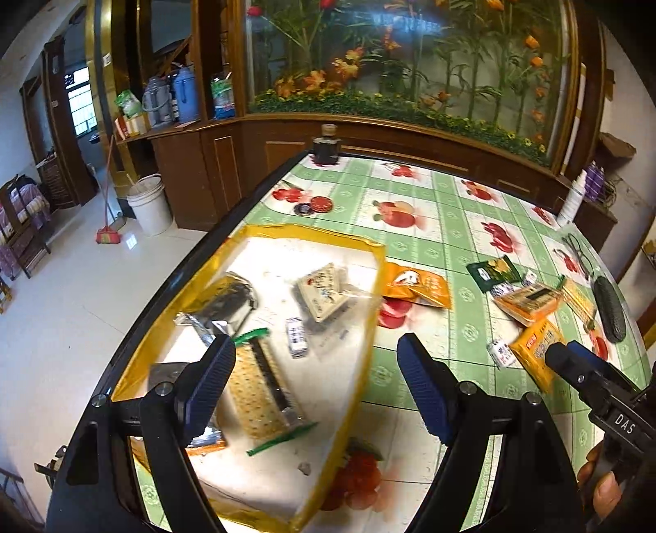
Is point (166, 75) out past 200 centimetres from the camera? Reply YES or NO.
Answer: NO.
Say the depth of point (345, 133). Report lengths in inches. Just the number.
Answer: 43.7
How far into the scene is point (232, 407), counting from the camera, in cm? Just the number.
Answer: 18.7
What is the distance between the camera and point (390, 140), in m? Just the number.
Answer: 1.073
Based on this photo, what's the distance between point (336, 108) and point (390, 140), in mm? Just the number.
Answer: 309
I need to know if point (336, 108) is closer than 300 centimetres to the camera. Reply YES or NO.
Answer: YES.
